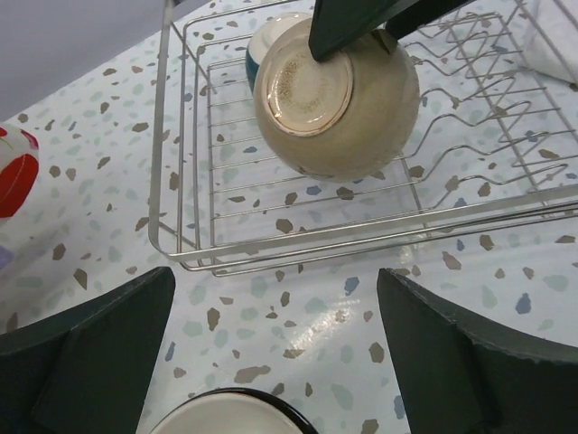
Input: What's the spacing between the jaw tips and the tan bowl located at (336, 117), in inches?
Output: My estimate: 4.1 inches.
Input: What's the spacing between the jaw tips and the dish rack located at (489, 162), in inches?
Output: My estimate: 12.3 inches.
